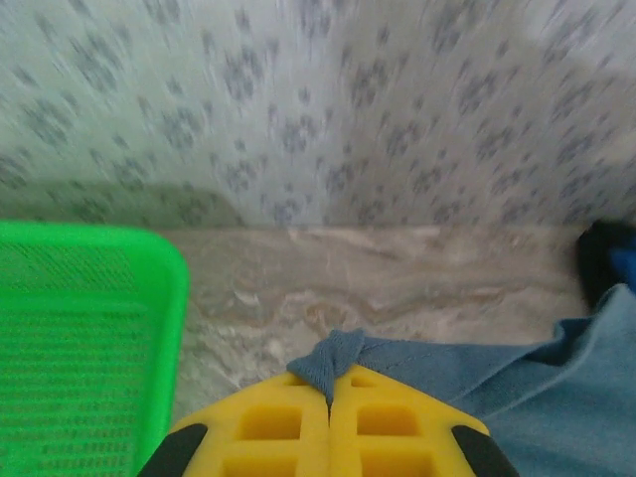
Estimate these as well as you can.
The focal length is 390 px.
Query: Which is the more faraway one, the spot at (134, 308) or the spot at (405, 66)? Answer in a sentence.
Result: As for the spot at (134, 308) and the spot at (405, 66), the farther away is the spot at (134, 308).
Query: Which is the more faraway one, the spot at (40, 219) or the spot at (463, 99)? Answer in a sentence.
Result: As for the spot at (40, 219) and the spot at (463, 99), the farther away is the spot at (40, 219).
Query: Which is the more faraway one, the spot at (216, 145) or the spot at (33, 48)? Answer in a sentence.
Result: As for the spot at (216, 145) and the spot at (33, 48), the farther away is the spot at (216, 145).
Query: The spot at (216, 145) to the spot at (405, 66), how far? Round it. Answer in a sentence.
Result: The estimated distance from the spot at (405, 66) to the spot at (216, 145) is 20 centimeters.
Query: How far does the camera sit from the spot at (381, 60)? Round it. Answer in a sentence.
Result: The spot at (381, 60) lies at roughly 35 centimeters from the camera.
Query: Say how far the spot at (381, 60) is from the spot at (40, 219). Round it. Answer in a sentence.
Result: The direct distance between the spot at (381, 60) and the spot at (40, 219) works out to 42 centimeters.
Query: Checking: how far is the spot at (33, 48) from the spot at (463, 99)? Round it. Answer in a sentence.
Result: The distance separating the spot at (33, 48) and the spot at (463, 99) is roughly 38 centimeters.
